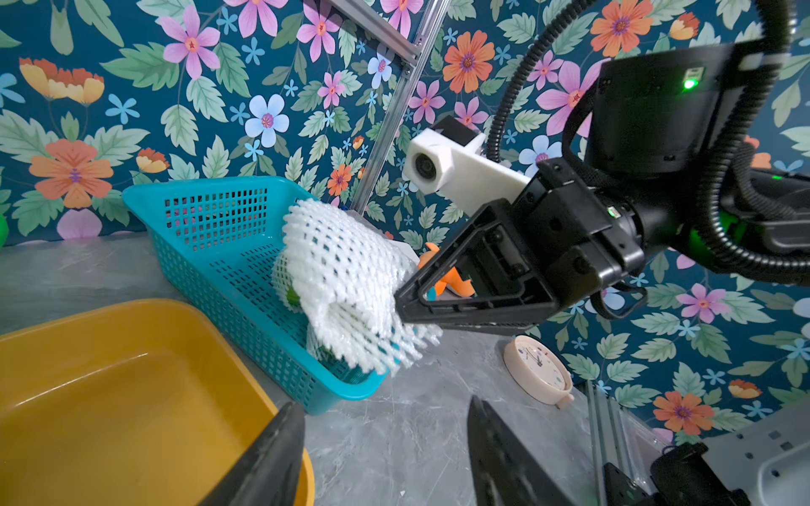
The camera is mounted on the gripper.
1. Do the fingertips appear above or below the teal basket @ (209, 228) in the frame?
below
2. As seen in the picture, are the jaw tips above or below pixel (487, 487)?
above
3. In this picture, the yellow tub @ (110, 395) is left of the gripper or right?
left
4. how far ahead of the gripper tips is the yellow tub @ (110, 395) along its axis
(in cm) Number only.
11.2
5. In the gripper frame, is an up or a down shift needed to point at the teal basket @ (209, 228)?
down
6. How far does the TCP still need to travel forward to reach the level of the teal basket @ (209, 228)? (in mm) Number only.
330
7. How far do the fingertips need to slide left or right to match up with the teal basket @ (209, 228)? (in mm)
left by 270
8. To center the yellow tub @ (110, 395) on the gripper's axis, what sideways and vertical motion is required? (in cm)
left by 25.4, down by 13.3
